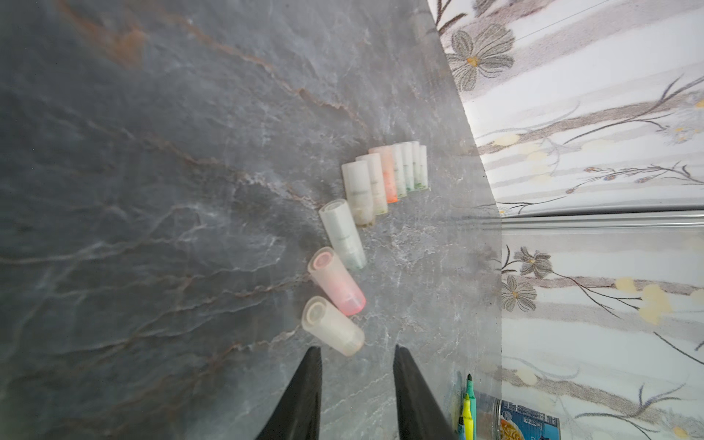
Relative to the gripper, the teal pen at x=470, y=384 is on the right.
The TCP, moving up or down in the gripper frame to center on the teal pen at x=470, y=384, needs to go 25.4 cm down.
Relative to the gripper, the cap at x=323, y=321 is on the left.
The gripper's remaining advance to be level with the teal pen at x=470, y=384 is 14.2 cm.
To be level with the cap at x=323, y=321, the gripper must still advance 2.3 cm.
